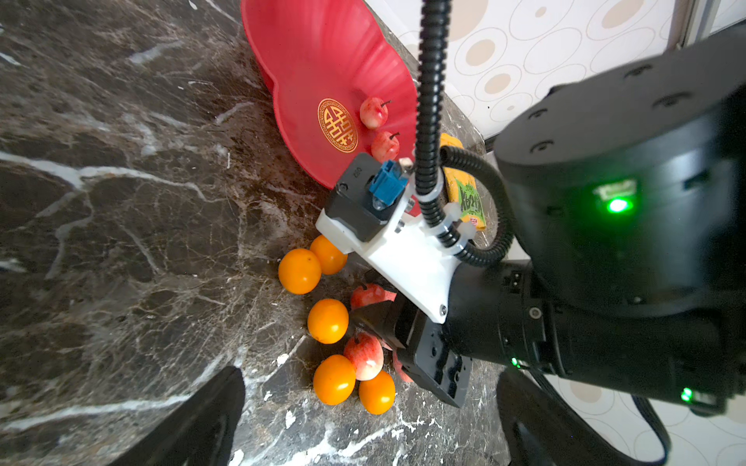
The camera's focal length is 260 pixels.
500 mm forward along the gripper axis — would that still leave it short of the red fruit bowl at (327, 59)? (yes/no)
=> no
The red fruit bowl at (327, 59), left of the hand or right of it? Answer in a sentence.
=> Relative to the gripper, the red fruit bowl at (327, 59) is on the left.
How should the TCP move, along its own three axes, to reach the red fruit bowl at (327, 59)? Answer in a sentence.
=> The fingertips will meet the red fruit bowl at (327, 59) after a gripper-frame move of 48 mm to the left, 120 mm up and 294 mm forward.
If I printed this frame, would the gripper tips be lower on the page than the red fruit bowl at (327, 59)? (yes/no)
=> Yes.
